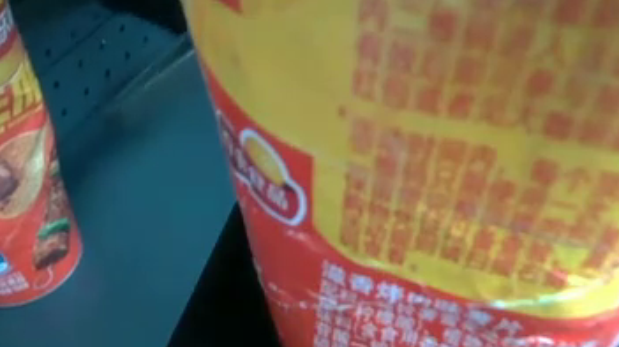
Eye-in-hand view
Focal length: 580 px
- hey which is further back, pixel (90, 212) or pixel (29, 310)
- Looks like pixel (90, 212).
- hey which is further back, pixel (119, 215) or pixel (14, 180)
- Looks like pixel (119, 215).
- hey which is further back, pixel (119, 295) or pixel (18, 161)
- Looks like pixel (119, 295).
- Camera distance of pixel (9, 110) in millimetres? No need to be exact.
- Around 247 mm.
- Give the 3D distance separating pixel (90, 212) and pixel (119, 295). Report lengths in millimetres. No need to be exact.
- My estimate is 67 mm.
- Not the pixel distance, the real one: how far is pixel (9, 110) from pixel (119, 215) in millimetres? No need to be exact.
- approx 138 mm
